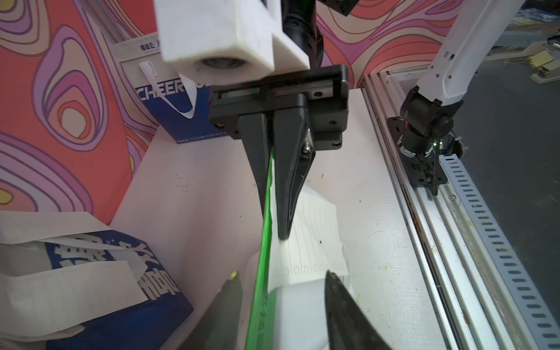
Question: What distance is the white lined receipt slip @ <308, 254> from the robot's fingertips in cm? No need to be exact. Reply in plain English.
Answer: The gap between the jaw tips and the white lined receipt slip @ <308, 254> is about 6 cm.

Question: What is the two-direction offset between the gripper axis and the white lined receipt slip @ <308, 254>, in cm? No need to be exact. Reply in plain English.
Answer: In the tool frame, pointing the fingers straight at the white lined receipt slip @ <308, 254> calls for a shift of 2 cm to the right and 3 cm down.

